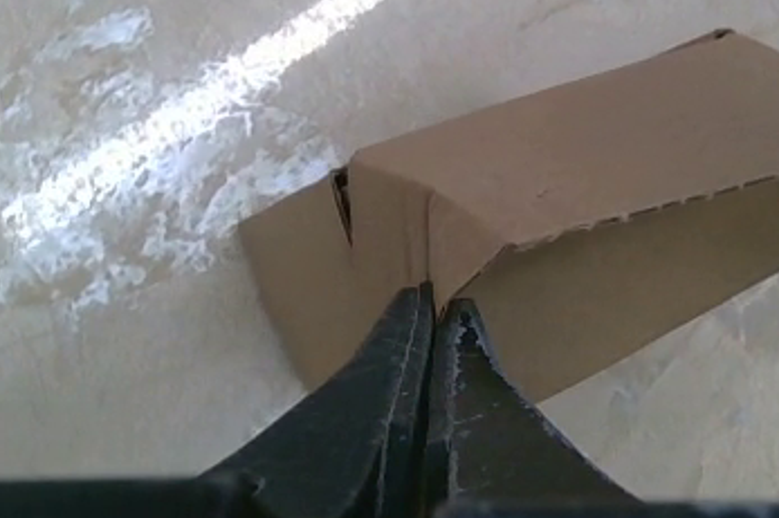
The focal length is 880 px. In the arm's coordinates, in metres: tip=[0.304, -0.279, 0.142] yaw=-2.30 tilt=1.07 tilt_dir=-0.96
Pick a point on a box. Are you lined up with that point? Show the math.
Box: at (598, 207)
Going straight down, the gripper lands at: (306, 320)
Gap right in the image ≈ 0.022 m
Gap up in the image ≈ 0.017 m
Image right, in the arm's axes = (cos(yaw), sin(yaw)) = (cos(-2.30), sin(-2.30)) = (-0.666, -0.746)
Image up, in the arm's axes = (-sin(yaw), cos(yaw)) = (0.746, -0.666)
Move = gap right * image right + gap up * image up = 0.022 * (-0.666, -0.746) + 0.017 * (0.746, -0.666) = (-0.002, -0.028) m
Goal = tip + move = (0.304, -0.279) + (-0.002, -0.028) = (0.302, -0.307) m
Distance to move = sqrt((-0.002)^2 + (-0.028)^2) = 0.028 m
Lined up (within 0.02 m)? 0.028 >= 0.02, so no
